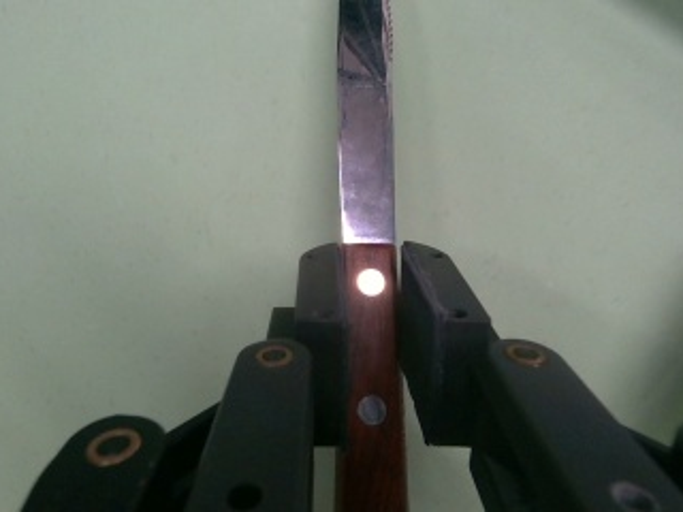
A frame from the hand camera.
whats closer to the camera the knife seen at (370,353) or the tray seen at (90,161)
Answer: The knife
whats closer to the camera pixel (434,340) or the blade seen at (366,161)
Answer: Pixel (434,340)
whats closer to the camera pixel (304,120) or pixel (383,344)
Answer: Pixel (383,344)
